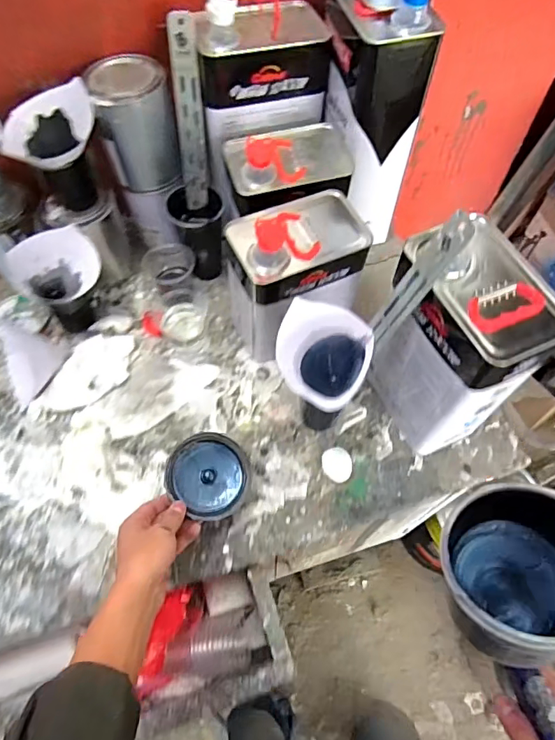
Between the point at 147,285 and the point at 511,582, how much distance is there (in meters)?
0.669

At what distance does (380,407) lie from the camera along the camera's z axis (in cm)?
69.0

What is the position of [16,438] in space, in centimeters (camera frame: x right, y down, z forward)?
(-36.1, 9.5, 64.9)

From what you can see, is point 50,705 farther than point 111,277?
No

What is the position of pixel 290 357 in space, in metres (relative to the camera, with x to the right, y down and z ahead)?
(0.016, -0.013, 0.554)

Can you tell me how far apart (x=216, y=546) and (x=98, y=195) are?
0.516 m

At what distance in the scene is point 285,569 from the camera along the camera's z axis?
83.0 centimetres

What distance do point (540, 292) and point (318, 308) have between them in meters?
0.228

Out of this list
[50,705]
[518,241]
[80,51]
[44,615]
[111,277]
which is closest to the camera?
[50,705]

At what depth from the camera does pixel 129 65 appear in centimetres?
63.0

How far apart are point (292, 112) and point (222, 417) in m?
0.442

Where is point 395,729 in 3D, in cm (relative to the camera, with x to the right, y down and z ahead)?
(16.6, 50.4, 63.4)

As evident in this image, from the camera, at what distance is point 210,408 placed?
0.674 metres

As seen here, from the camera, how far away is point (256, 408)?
683 mm

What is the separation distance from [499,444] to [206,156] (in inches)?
22.88

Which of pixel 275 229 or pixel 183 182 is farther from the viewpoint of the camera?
pixel 183 182

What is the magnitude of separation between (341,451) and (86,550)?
1.153 ft

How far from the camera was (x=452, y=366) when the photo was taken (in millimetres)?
486

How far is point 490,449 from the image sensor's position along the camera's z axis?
0.663 m

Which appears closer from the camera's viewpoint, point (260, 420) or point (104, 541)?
point (104, 541)

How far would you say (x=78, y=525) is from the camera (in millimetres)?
593

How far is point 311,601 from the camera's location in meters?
1.285

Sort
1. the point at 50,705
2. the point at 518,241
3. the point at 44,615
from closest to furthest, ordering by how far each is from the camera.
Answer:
the point at 50,705, the point at 44,615, the point at 518,241
